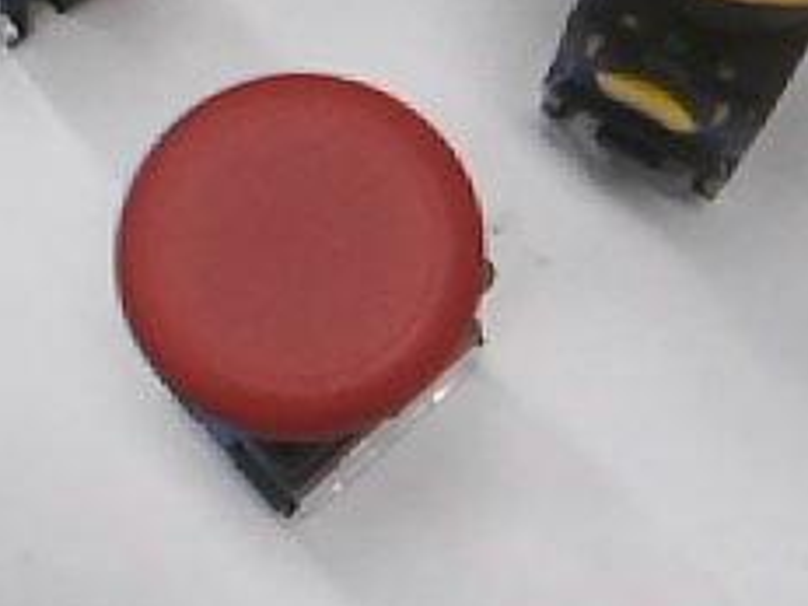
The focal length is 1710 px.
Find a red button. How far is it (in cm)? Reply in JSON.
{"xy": [306, 229], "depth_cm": 17.5}
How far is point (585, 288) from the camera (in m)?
0.247
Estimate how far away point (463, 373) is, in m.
0.246
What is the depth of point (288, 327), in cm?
17.3
